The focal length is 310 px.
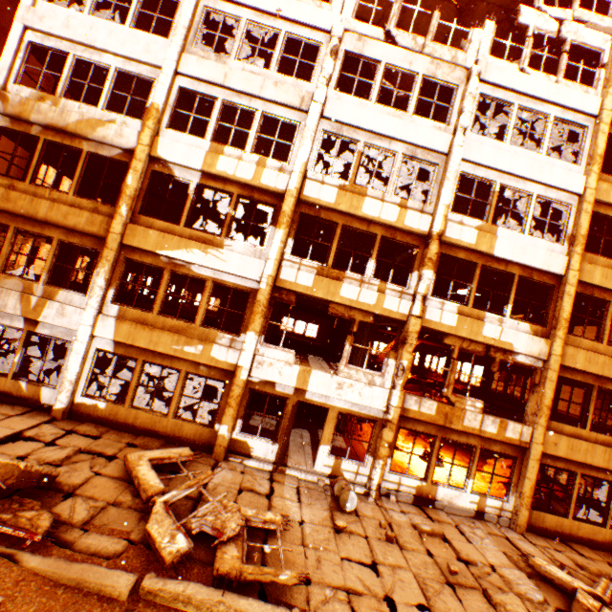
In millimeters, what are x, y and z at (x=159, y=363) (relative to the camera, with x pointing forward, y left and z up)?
(9742, 4673, -1842)

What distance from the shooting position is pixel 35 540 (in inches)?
193

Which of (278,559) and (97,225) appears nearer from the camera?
(278,559)

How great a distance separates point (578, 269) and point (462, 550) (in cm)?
967

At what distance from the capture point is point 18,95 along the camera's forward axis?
9914mm

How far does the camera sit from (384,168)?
42.4 feet

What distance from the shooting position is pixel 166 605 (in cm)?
459

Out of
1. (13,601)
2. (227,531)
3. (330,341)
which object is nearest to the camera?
(13,601)

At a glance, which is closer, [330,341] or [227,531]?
[227,531]

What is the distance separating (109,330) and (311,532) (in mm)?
8092

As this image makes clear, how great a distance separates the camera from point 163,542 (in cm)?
538

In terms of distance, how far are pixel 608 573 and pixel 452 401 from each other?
233 inches

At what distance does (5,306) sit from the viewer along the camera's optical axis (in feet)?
30.9

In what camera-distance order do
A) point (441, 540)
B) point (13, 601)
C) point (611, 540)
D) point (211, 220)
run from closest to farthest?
point (13, 601) < point (441, 540) < point (611, 540) < point (211, 220)

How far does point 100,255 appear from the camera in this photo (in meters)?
9.80

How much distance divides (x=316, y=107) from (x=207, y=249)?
5950 mm

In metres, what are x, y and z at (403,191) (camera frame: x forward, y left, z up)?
(14.38, -4.56, 5.37)

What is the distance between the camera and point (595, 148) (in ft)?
35.7

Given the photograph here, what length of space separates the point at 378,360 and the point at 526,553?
69.3 feet

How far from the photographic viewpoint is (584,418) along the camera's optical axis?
1057cm

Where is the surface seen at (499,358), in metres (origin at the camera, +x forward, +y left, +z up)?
(10.45, -6.61, -1.78)

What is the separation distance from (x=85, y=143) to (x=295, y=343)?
16.4 metres
